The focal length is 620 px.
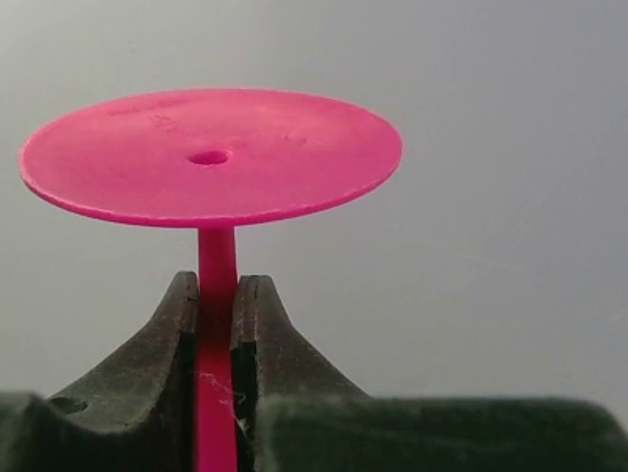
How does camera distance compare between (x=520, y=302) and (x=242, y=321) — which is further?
(x=520, y=302)

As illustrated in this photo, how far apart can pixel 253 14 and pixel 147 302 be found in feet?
1.027

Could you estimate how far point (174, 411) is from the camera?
0.071m

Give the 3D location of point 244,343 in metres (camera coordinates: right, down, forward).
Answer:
(-0.011, 0.017, 0.098)

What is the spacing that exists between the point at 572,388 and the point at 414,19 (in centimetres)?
38.9

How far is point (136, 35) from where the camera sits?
612 mm

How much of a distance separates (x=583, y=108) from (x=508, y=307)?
20.3 cm

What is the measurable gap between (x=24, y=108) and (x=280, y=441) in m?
0.674

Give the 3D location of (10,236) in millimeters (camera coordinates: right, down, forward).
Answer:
(-323, 1, 626)

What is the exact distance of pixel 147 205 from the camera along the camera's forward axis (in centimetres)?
10.3

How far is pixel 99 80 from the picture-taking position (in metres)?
0.615

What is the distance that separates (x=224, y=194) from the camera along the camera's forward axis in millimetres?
108

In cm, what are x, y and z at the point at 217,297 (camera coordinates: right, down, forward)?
(-2.0, 1.3, 12.7)

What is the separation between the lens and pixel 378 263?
61.7 centimetres

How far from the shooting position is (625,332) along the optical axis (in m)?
0.619

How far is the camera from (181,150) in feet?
0.404

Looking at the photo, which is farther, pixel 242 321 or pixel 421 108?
pixel 421 108

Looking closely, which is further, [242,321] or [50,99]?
[50,99]

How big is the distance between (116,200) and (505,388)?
58.5 centimetres

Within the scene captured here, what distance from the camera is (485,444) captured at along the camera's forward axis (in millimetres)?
35

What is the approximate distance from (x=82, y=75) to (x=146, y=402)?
614mm
